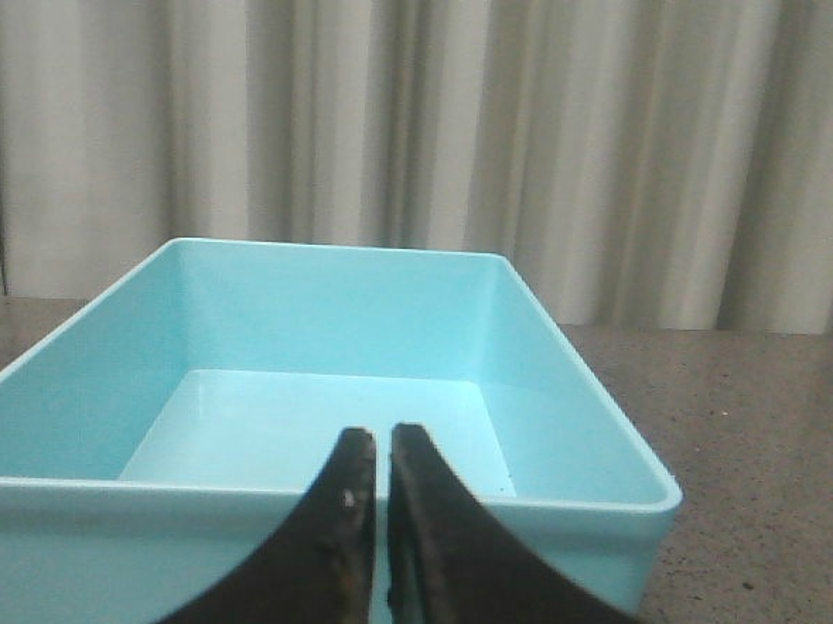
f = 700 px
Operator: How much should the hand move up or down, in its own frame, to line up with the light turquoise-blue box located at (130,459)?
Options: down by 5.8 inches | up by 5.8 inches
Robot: down by 5.8 inches
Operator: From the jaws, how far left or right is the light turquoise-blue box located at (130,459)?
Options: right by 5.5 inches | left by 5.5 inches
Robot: left by 5.5 inches
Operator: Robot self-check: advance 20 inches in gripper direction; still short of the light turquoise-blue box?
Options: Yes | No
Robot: No
